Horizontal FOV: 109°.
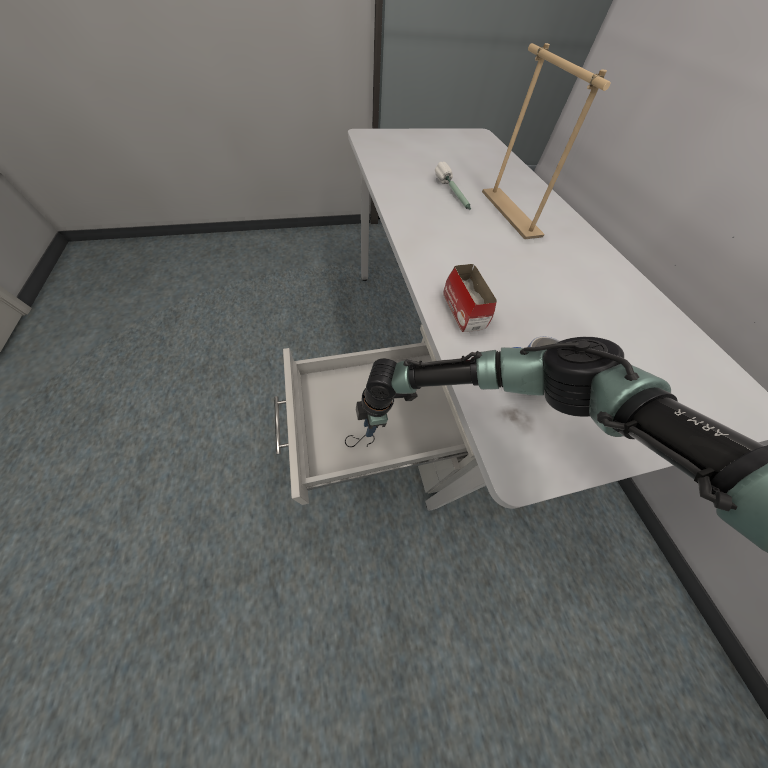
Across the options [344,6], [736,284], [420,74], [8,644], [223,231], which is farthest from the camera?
[223,231]

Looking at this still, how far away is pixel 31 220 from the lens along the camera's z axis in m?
1.611

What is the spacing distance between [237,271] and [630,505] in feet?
8.178

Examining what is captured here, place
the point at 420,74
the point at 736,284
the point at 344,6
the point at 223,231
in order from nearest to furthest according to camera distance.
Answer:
the point at 736,284 → the point at 344,6 → the point at 420,74 → the point at 223,231

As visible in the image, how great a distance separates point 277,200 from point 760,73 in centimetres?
216.1

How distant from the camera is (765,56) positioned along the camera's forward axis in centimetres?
67.9

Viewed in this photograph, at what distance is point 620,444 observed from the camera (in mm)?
510

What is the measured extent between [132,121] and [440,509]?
8.241 ft

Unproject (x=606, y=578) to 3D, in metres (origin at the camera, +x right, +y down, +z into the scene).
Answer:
(0.858, 0.750, 1.039)

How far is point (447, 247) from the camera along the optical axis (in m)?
0.797

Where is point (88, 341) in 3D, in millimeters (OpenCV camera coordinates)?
(-1570, -226, 1431)

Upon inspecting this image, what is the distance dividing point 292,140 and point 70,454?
79.25 inches

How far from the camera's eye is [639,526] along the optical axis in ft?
3.748

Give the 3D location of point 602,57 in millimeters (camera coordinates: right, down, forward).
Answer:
(831, -1242, 1024)

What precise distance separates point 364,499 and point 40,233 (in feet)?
8.269

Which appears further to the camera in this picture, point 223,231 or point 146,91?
point 223,231

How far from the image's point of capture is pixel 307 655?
0.876m

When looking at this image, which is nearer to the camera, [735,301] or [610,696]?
[735,301]

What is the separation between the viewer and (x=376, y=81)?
4.918ft

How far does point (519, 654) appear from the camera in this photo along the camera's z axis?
911mm

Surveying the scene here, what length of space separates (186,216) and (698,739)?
134.40 inches

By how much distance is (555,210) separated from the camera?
0.953m

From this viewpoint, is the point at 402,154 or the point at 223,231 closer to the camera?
the point at 402,154
